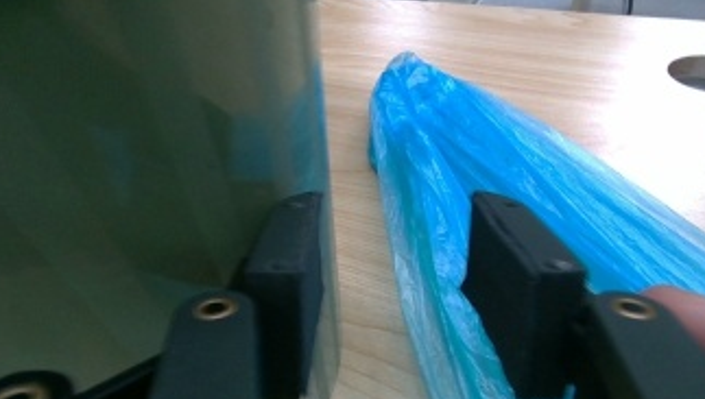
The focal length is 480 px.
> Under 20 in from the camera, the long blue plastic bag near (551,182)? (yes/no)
Yes.
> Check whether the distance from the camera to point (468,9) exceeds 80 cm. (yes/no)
No.
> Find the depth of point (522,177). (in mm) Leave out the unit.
233
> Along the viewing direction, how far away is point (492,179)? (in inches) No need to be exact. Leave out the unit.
9
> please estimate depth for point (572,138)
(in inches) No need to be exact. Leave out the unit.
11
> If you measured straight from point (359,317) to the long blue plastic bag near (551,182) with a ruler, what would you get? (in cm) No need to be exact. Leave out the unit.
11
